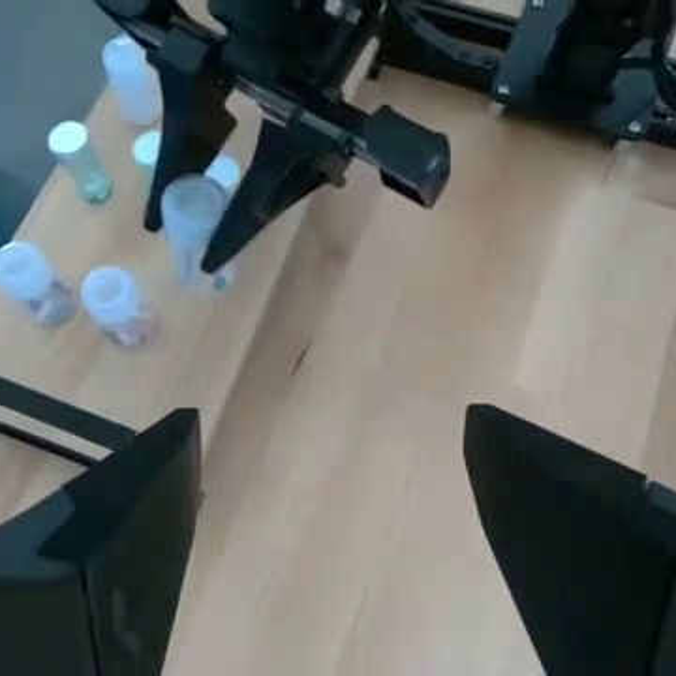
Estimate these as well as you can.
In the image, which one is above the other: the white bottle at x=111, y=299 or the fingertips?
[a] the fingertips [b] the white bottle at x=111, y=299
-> [b] the white bottle at x=111, y=299
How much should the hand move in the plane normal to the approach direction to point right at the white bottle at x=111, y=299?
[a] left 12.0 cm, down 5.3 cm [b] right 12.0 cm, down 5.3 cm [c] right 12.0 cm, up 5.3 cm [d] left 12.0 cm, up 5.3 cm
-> [a] left 12.0 cm, down 5.3 cm
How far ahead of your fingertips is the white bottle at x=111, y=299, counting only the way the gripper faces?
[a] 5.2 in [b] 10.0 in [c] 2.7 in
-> [b] 10.0 in
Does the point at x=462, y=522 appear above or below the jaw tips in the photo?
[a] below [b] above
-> [a] below
